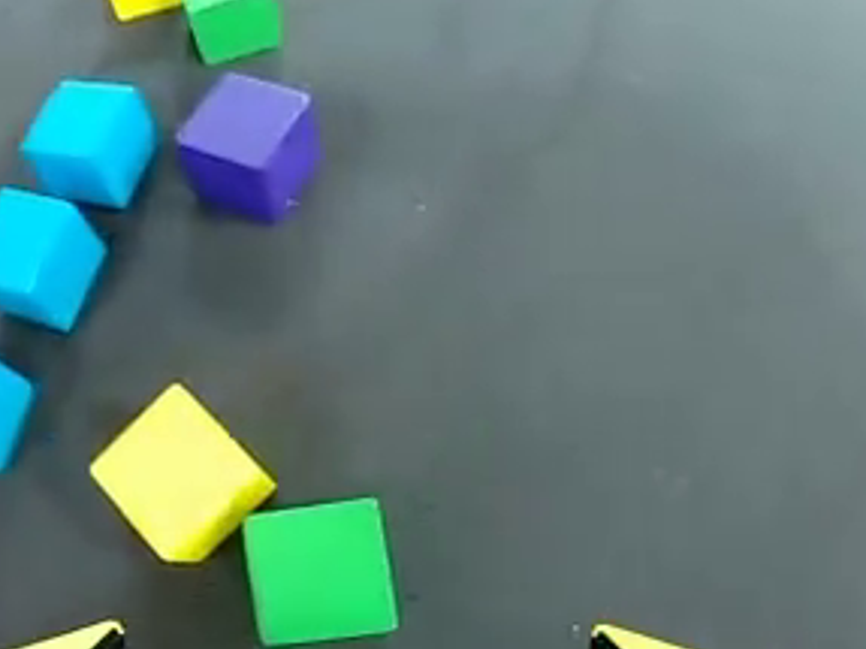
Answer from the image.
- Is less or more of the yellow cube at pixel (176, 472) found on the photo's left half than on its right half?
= more
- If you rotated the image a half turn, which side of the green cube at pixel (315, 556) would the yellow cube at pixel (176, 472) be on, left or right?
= right
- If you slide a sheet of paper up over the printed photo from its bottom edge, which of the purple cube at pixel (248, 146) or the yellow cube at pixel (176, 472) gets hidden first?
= the yellow cube
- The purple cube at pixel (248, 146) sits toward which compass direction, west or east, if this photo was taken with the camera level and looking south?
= east
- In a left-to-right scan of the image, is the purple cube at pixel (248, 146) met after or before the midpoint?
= before
